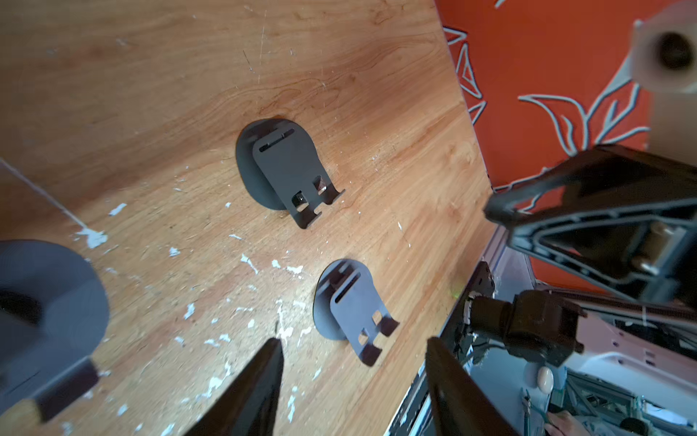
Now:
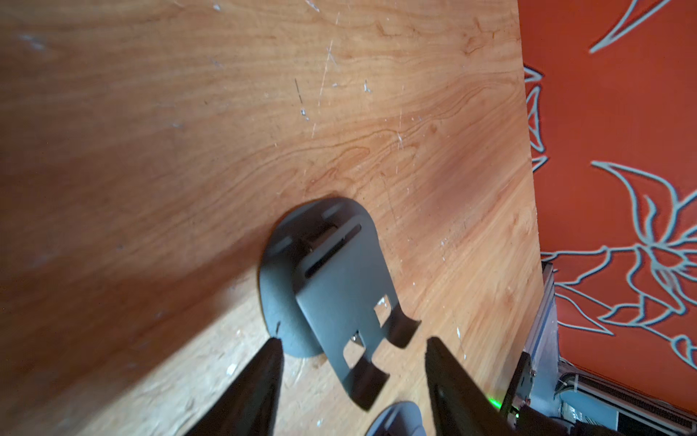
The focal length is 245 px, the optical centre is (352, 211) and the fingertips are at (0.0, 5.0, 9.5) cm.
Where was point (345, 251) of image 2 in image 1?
[284, 143]
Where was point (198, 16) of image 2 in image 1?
[186, 22]
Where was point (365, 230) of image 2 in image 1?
[298, 133]
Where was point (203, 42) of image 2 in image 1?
[189, 35]
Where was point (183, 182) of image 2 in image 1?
[189, 104]
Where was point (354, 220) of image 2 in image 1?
[287, 126]
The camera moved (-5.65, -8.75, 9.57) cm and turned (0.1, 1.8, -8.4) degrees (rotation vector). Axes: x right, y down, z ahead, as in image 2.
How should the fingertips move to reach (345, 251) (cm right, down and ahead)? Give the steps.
Match in image 1: (284, 143)
Lens distortion: small, but non-square pixels can throw off triangulation
Depth by eye ≈ 12.9 cm
Right of the camera = (x − centre x) × depth ÷ focal length = (345 − 352) × 12.9 ÷ 245 = -0.4 cm
Down from the camera = (y − centre y) × depth ÷ focal length = (251 − 211) × 12.9 ÷ 245 = 2.1 cm
Offset = (right, down, depth) − fingertips = (-0.4, 2.1, 12.9) − (0.0, 5.0, 9.5) = (-0.4, -2.9, 3.4) cm
Between the fingers? no
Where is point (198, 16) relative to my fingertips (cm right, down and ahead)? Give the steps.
Match in image 1: (186, 22)
Lens distortion: small, but non-square pixels can throw off triangulation
Depth by eye ≈ 9.8 cm
Right of the camera ≈ -6.2 cm
Down from the camera ≈ -7.3 cm
Offset = (right, down, depth) − fingertips = (-6.2, -7.3, 9.8) − (0.0, 5.0, 9.5) = (-6.2, -12.3, 0.3) cm
Between the fingers? no
